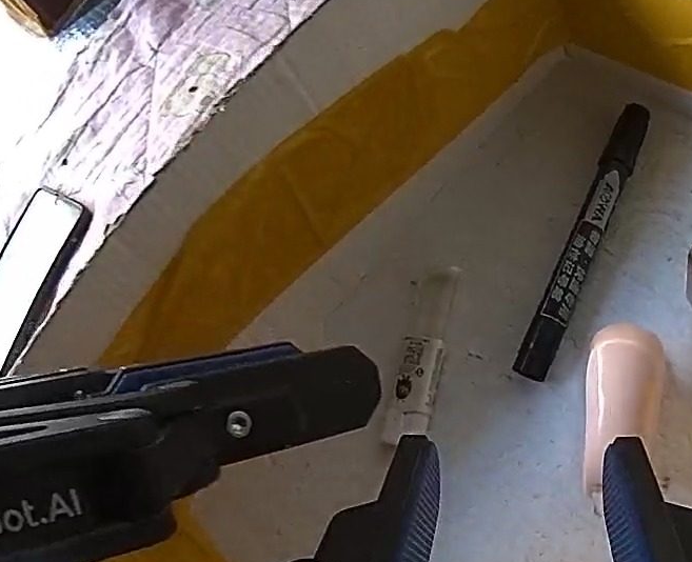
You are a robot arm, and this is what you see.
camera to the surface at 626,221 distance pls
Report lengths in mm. Approximately 257 millimetres.
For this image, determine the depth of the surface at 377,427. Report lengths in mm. The camera is 269 millimetres from the surface at 377,427.
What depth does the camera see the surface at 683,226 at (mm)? Somewhere near 244 millimetres.
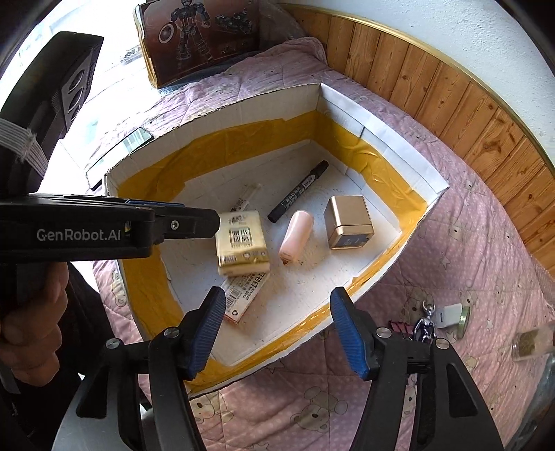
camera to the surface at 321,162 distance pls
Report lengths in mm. Approximately 319 millimetres.
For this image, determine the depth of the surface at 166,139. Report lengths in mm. The camera is 191 millimetres from the surface at 166,139.
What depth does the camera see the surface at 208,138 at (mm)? Somewhere near 226 millimetres.
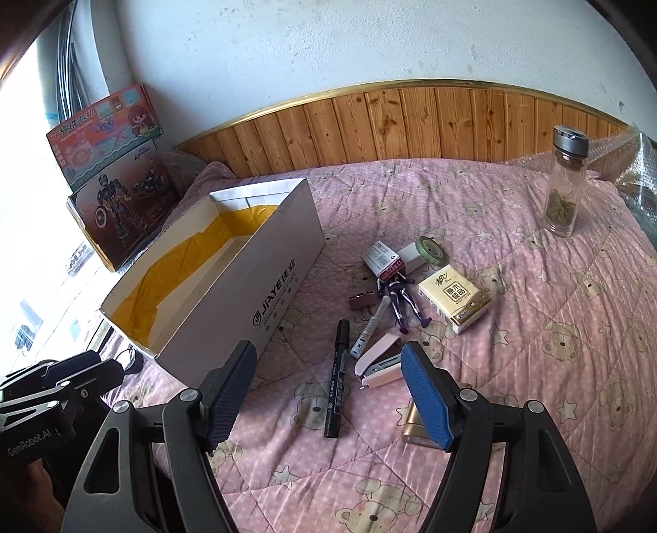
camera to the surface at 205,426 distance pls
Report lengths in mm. Approximately 63 millimetres.
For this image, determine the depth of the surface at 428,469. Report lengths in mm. The camera is 158 millimetres from the surface at 428,469.
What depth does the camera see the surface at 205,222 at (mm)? Somewhere near 442 millimetres.
